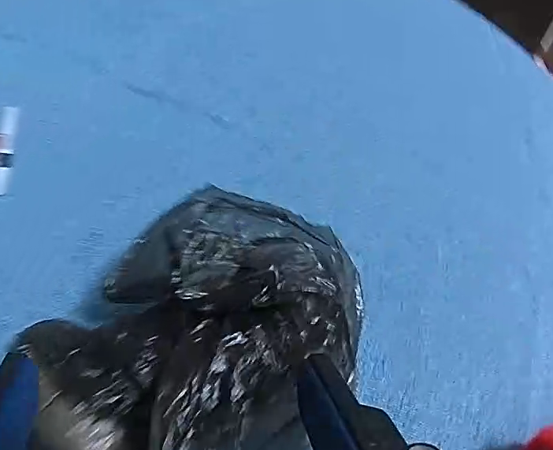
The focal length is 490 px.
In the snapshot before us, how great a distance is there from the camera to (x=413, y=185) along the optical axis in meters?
0.28

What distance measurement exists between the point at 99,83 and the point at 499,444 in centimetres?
28.8

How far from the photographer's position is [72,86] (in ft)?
0.83

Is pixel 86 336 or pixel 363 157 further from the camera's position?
pixel 363 157

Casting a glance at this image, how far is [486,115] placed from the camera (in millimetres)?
372

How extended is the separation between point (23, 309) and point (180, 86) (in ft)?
0.54

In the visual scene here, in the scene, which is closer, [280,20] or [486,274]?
[486,274]

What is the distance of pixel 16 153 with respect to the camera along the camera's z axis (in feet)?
0.70

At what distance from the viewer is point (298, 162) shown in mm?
264

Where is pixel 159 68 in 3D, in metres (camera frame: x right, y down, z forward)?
(-0.069, -0.098, 0.284)

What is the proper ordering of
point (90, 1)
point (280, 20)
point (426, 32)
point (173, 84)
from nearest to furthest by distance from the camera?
point (173, 84) < point (90, 1) < point (280, 20) < point (426, 32)

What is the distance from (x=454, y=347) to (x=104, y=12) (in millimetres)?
311

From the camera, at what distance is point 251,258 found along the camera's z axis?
146mm

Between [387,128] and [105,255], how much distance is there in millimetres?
202

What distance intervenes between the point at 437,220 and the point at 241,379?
18.4 cm

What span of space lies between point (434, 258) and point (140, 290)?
0.17 meters

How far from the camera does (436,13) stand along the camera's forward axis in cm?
48.9

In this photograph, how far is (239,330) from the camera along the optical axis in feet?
0.44

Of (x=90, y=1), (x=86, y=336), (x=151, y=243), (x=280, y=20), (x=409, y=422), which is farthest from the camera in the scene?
(x=280, y=20)

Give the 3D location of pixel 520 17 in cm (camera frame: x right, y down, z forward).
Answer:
(102.0, -80.5, 163.9)

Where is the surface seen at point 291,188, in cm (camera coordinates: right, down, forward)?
(0.8, -1.9, 25.0)

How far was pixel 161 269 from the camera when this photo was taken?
0.15m
